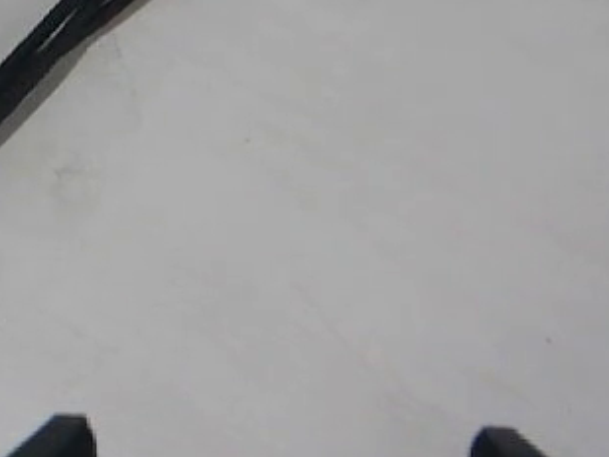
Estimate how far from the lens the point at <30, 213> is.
Roughly 347 millimeters

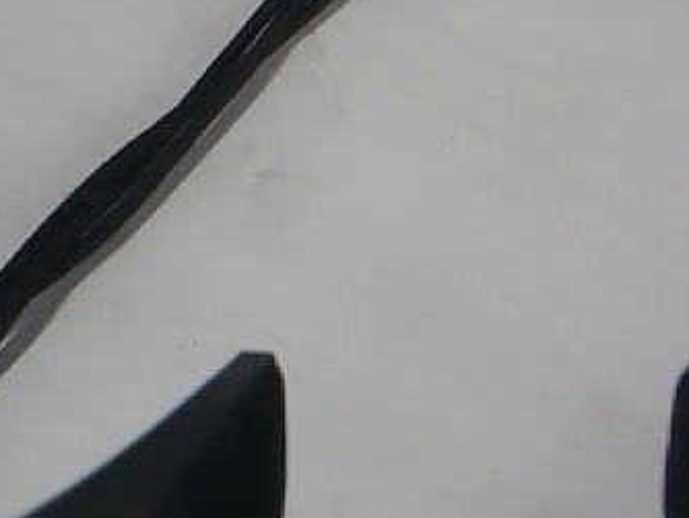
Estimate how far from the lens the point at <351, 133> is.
Roughly 385 millimeters

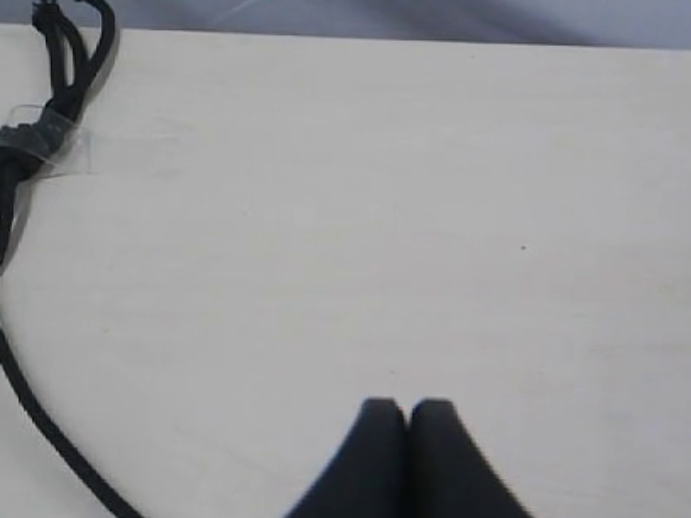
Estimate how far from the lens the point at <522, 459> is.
Roughly 344 millimeters

